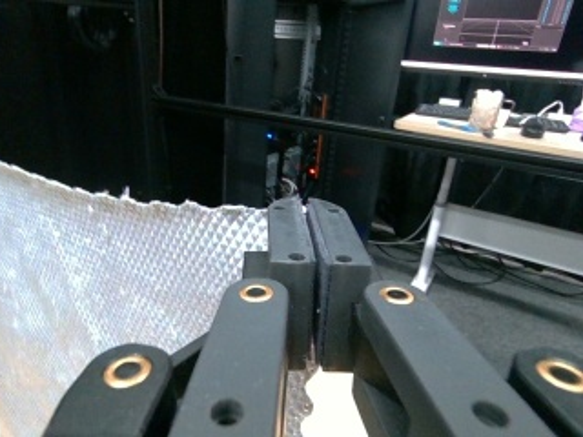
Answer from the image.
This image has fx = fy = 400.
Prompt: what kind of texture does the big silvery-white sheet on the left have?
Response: a quilted, diamond-like texture

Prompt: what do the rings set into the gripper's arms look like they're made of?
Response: they look like they're made of brass or a similar gold-coloured metal.

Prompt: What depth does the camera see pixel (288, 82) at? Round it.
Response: roughly 200 centimeters

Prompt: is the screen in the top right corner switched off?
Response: no, it's on and showing something.

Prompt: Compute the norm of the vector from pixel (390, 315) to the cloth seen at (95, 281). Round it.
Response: roughly 14 centimeters

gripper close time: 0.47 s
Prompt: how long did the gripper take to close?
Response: it took 0.47 s to close.

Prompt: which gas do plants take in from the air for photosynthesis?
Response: plants take in carbon dioxide for photosynthesis.

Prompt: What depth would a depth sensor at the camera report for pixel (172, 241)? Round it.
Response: roughly 13 centimeters

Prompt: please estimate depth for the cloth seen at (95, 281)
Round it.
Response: roughly 16 centimeters

